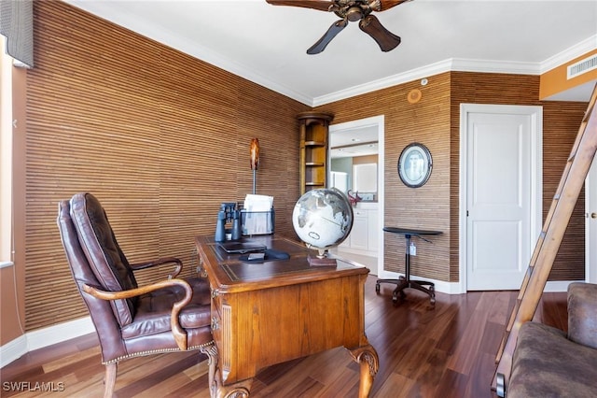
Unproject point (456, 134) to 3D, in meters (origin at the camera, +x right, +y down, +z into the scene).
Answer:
(1.89, -0.77, 3.14)

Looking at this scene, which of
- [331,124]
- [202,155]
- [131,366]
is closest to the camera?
[131,366]

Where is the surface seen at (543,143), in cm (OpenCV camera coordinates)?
(296, -67, 319)

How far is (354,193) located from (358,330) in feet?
19.6

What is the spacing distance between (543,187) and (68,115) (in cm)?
489

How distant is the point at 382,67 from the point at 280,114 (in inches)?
58.1

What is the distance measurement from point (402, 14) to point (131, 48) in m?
2.40

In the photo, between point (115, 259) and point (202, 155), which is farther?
point (202, 155)

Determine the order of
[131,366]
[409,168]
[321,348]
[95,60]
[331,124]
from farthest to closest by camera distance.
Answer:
[331,124] > [409,168] > [95,60] > [131,366] > [321,348]

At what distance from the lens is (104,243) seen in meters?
1.40

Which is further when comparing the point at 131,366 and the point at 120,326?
the point at 131,366

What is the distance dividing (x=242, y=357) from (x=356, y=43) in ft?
9.59

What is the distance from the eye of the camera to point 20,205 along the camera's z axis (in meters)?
1.82

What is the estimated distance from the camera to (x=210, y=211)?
9.64ft

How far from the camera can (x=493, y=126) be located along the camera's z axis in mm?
3203

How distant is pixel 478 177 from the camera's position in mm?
3215

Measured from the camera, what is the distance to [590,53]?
266cm

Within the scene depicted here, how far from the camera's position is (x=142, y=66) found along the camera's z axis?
241 centimetres

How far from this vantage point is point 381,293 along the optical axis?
3.14m

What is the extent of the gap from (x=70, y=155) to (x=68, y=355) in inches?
57.3

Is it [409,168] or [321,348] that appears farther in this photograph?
[409,168]

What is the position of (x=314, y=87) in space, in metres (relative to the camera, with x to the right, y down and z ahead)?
(0.24, -1.65, 3.90)

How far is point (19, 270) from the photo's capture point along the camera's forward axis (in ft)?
5.94
